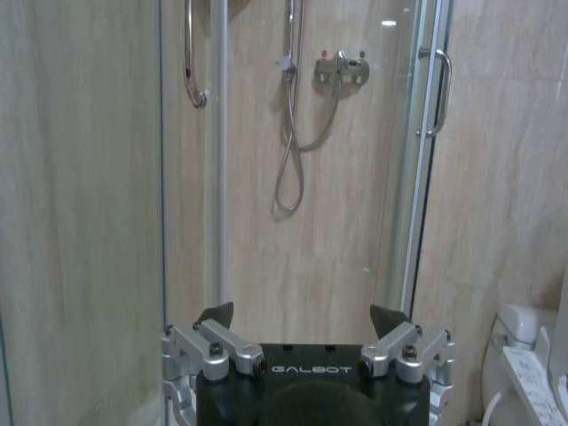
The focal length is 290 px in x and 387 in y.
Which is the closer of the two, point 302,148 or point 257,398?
point 257,398

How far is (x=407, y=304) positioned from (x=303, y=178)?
0.61 meters

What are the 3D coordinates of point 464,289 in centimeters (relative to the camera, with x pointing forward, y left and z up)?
(120.9, -73.8, -23.0)

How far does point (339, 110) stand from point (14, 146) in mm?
1024

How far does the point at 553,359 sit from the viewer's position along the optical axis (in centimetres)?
89.7

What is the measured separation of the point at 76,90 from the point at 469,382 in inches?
62.19

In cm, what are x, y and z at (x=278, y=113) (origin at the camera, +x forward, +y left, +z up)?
(126.8, 4.5, 33.9)

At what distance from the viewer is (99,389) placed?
72.8 cm

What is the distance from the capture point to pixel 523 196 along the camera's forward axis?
1.13 m

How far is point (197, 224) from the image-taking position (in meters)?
1.33

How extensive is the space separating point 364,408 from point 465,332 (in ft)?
4.44

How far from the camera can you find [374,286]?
127.5 centimetres

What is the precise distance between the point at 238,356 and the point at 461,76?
129.1 cm

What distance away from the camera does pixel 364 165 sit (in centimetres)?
122.5

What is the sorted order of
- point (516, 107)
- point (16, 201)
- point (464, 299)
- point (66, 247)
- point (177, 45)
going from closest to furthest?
point (177, 45) < point (16, 201) < point (66, 247) < point (516, 107) < point (464, 299)

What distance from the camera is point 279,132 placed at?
1278mm

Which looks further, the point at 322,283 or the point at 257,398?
the point at 322,283

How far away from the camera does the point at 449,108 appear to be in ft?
3.69

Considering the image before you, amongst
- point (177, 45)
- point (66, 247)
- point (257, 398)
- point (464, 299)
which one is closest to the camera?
point (257, 398)

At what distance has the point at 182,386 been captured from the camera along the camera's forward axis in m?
0.16

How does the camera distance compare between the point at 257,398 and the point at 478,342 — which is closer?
the point at 257,398

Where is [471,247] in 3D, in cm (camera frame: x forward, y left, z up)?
(118.6, -75.3, -9.4)

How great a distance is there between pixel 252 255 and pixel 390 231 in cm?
62.8
